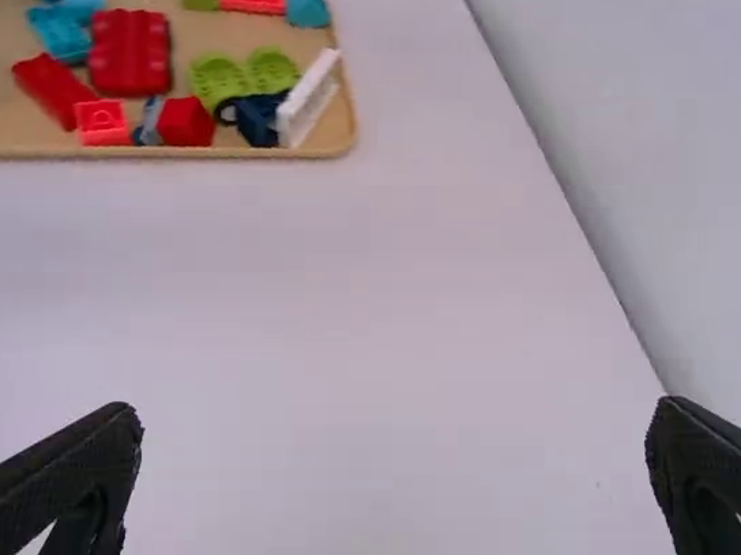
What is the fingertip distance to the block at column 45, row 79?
43.3 cm
